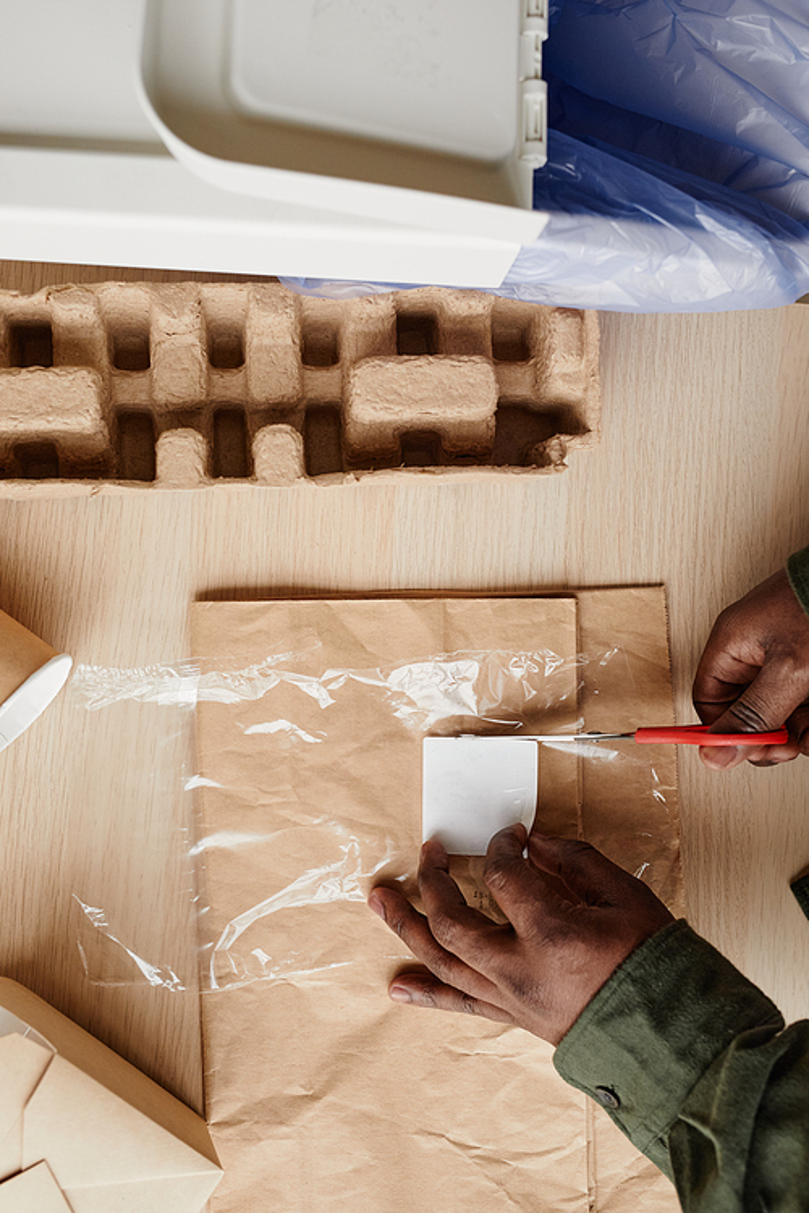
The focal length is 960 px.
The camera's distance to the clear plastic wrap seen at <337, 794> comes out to 52 cm.
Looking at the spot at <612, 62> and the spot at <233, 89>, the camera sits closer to the spot at <233, 89>.
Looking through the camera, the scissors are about 50 cm away.
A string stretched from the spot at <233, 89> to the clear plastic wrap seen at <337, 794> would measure 34 cm.
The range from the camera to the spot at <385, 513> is 54 cm.
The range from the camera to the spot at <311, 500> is 54 cm.
